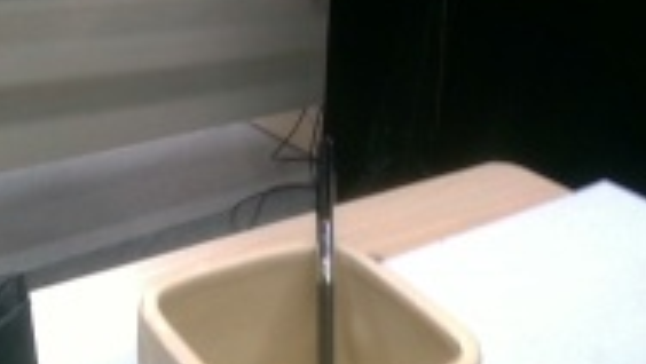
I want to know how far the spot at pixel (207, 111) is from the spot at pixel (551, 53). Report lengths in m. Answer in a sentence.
Measured in 3D, the distance from the spot at pixel (207, 111) to the spot at pixel (551, 53) is 0.78 m.
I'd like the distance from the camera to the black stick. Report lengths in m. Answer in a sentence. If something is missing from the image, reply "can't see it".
Seen from the camera, the black stick lies at a depth of 0.25 m.
